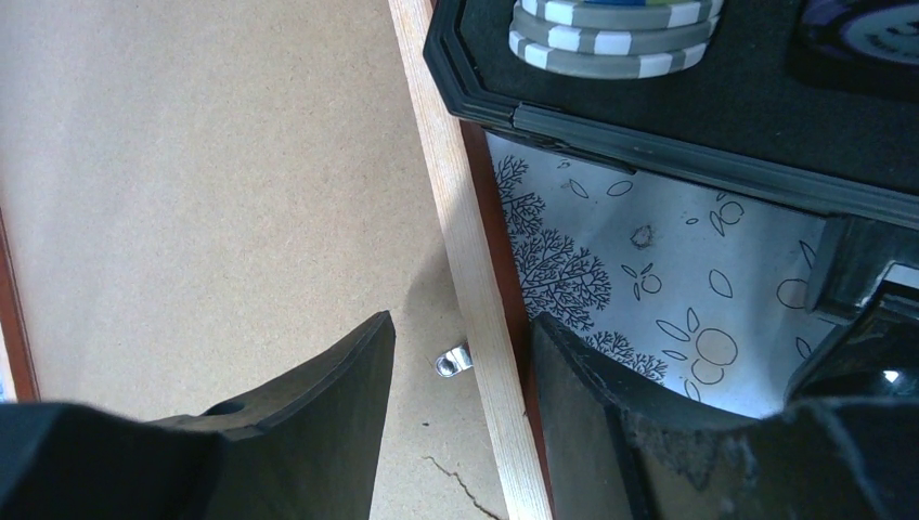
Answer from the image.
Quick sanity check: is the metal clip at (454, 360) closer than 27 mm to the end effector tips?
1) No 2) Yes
2
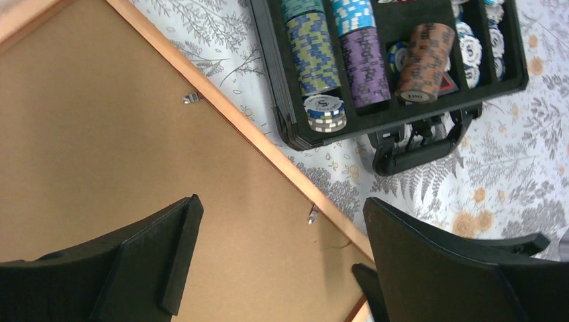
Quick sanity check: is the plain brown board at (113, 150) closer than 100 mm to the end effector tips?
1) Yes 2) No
2
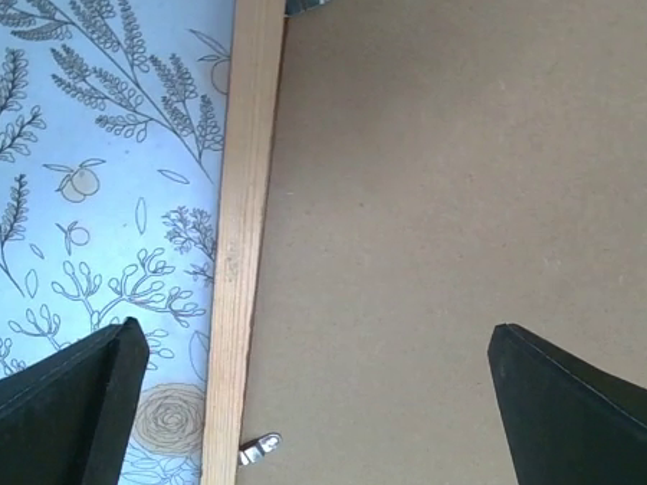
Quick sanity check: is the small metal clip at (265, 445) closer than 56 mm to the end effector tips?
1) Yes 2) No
2
